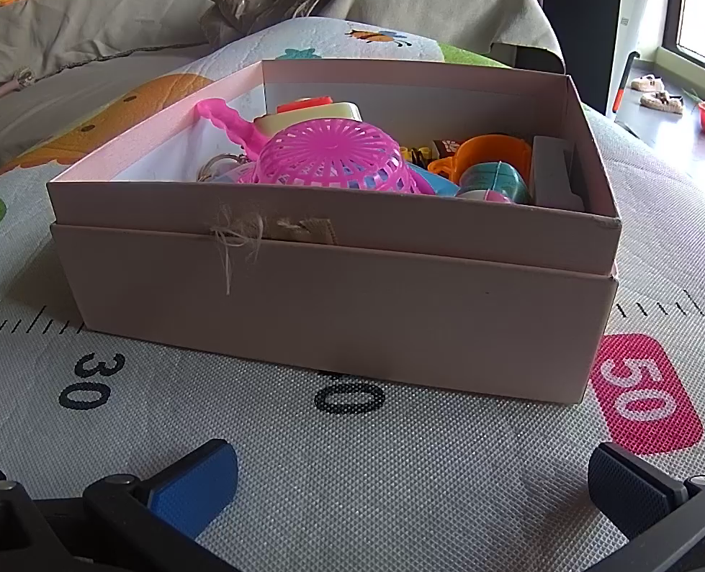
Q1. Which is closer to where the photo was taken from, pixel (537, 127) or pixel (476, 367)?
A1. Pixel (476, 367)

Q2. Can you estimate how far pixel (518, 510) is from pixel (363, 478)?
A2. 4.6 cm

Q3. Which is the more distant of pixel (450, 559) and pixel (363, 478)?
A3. Pixel (363, 478)

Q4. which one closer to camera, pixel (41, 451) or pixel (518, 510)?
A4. Pixel (518, 510)

